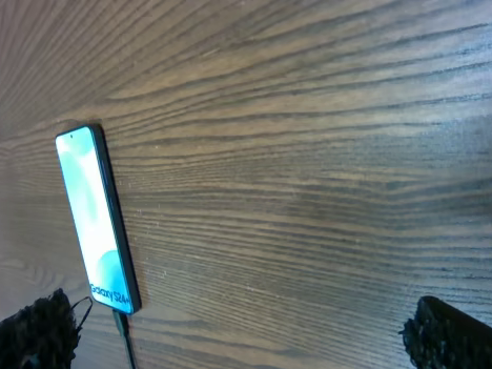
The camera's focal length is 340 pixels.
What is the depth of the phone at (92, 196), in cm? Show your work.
True span ≈ 15.7 cm
Endpoints: (76, 127), (119, 311)
Span in the image = √((119 − 76)² + (311 − 127)²) = 189 px
Depth = focal length × true span ÷ span in the image = 340 × 15.7 ÷ 189 = 28.2 cm
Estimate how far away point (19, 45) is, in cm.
32.9
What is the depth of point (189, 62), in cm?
18.9
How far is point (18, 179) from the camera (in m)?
0.409
